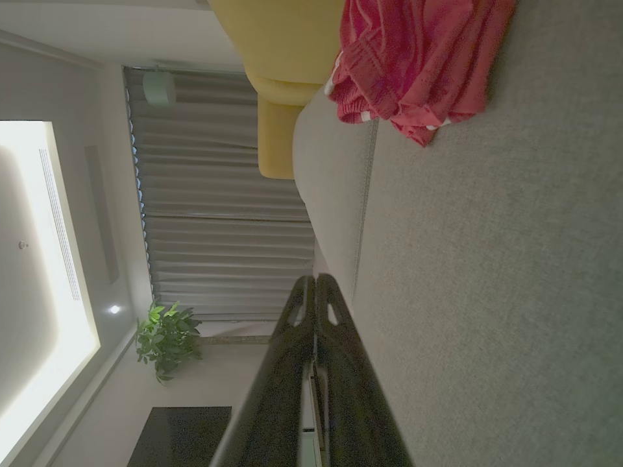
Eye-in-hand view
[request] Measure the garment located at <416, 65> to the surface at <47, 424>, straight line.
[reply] roughly 3.609 meters
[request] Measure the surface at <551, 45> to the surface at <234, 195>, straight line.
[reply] roughly 3.806 meters
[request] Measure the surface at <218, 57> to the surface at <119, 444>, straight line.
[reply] roughly 3.293 meters
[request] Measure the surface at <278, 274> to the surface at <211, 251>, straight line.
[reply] roughly 0.874 meters
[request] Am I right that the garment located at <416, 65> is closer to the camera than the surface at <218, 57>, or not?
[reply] yes
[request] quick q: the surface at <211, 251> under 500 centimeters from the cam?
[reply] yes
